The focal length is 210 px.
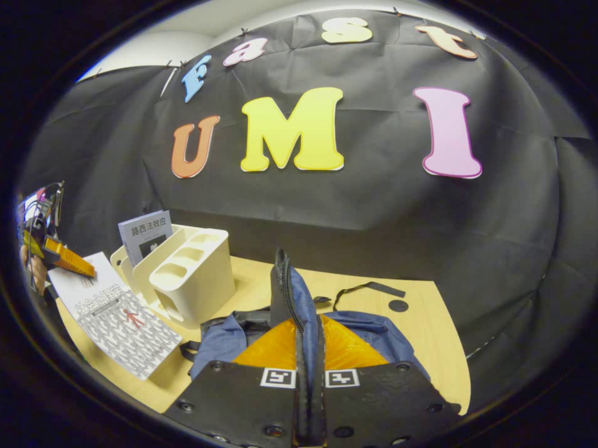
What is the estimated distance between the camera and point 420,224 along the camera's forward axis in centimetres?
47.3

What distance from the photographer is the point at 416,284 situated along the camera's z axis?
0.529m

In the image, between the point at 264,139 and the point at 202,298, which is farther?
the point at 264,139

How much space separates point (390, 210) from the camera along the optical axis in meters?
0.493

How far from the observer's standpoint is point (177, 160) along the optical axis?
83.2 cm

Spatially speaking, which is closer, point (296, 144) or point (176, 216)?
point (296, 144)

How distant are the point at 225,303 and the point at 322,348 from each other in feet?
1.477

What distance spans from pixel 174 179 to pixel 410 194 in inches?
38.82

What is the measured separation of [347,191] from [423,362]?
50.0cm

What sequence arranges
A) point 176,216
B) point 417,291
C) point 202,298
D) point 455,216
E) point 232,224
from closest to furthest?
point 202,298 < point 455,216 < point 417,291 < point 232,224 < point 176,216

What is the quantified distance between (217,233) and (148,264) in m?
0.213

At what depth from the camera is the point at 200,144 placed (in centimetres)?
75.9

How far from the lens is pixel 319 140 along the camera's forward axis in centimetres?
54.5

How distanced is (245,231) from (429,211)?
588 millimetres

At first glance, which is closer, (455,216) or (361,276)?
(455,216)

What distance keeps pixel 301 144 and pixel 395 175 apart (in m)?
0.287

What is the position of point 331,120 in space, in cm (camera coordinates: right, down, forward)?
(9.0, -34.3, 51.8)

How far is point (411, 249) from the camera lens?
20.07 inches

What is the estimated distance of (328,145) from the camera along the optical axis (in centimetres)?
53.6

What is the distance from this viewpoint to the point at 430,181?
1.402 ft

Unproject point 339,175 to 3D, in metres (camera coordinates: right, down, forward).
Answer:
(0.110, -0.154, 0.538)

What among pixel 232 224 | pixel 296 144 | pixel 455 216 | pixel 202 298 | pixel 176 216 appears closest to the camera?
pixel 202 298

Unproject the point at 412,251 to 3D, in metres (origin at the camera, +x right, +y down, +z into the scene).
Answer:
(0.320, 0.082, 0.512)
